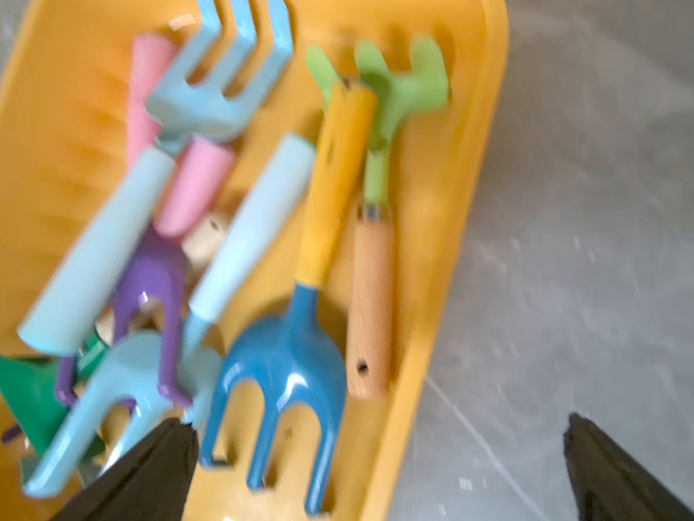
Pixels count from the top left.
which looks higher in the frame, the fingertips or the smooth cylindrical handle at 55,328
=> the smooth cylindrical handle at 55,328
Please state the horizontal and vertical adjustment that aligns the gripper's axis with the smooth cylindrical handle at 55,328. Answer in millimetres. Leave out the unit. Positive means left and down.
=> 149, 39
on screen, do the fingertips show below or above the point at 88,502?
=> above
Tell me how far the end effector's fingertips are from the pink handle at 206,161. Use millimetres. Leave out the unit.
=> 173
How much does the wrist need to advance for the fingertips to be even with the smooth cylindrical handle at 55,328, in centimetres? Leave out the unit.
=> 8.0
